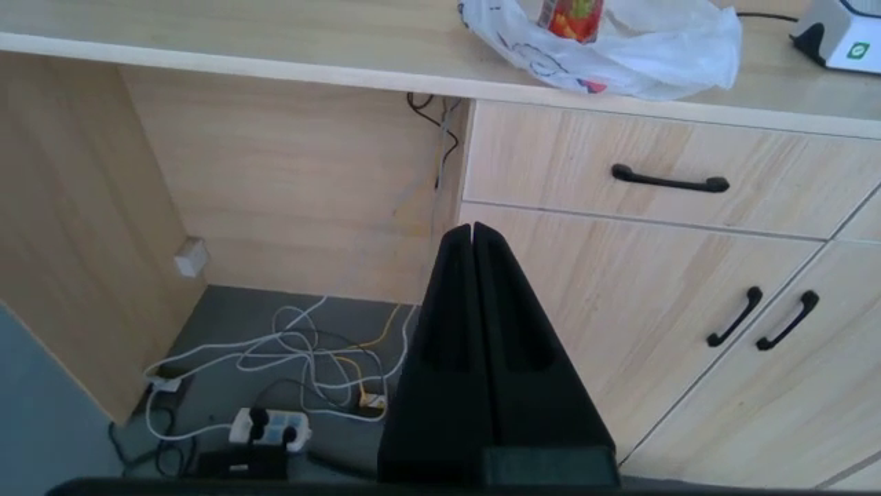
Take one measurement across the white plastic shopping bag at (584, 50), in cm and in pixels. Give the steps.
Actual size: about 20.7 cm
Endpoints: (496, 50), (739, 50)
Size in pixels = 739 - 496 = 243 px
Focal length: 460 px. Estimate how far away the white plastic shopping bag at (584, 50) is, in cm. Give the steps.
Depth = focal length * actual size / size in pixels = 460 * 20.7 / 243 = 39.2 cm
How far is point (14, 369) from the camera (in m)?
1.16
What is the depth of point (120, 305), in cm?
103.8
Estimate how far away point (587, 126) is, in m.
0.47
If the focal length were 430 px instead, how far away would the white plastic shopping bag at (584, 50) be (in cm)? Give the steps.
Depth = focal length * actual size / size in pixels = 430 * 20.7 / 243 = 36.6 cm
